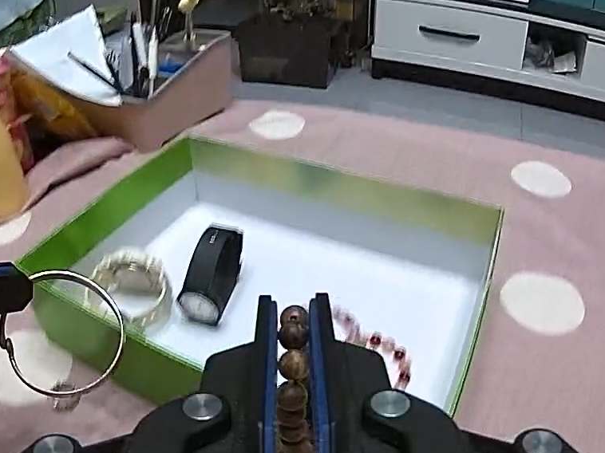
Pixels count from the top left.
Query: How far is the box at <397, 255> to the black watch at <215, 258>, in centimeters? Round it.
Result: Close to 15 cm.
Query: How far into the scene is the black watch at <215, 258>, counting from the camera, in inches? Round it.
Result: It's about 13 in away.
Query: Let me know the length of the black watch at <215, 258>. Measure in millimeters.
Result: It measures roughly 71 mm.
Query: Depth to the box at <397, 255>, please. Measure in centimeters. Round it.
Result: Roughly 39 cm.
